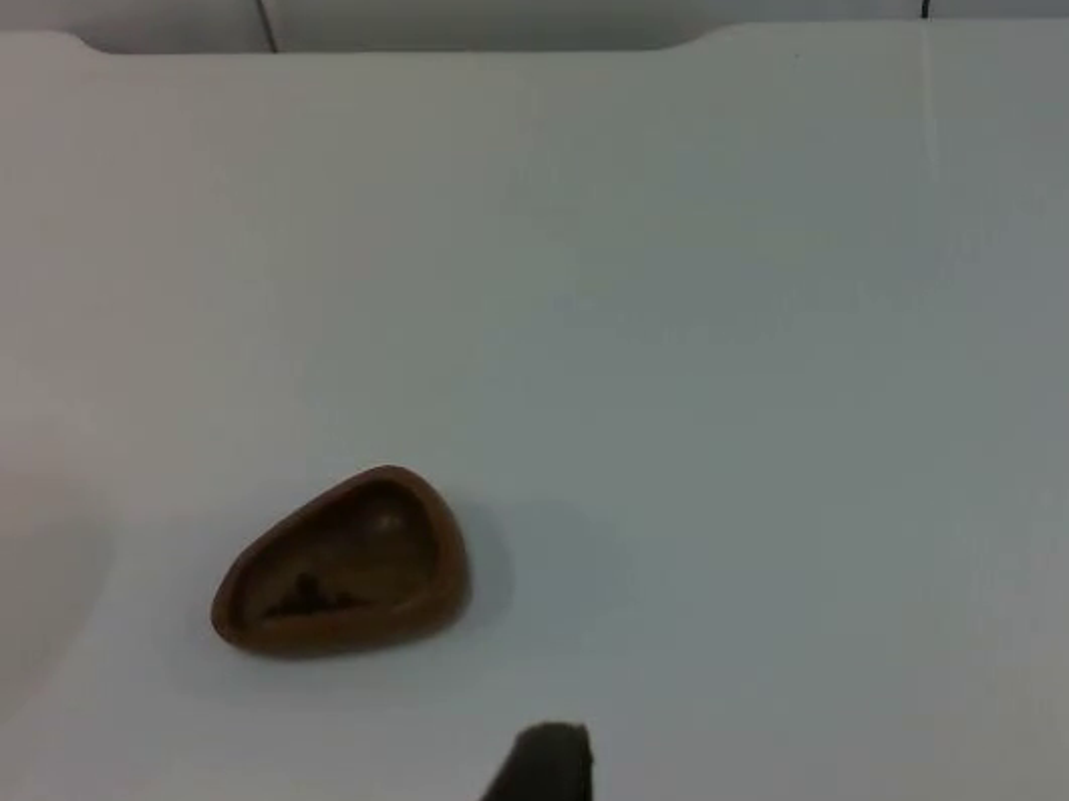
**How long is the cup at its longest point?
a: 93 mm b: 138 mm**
a

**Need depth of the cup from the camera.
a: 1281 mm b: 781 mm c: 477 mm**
c

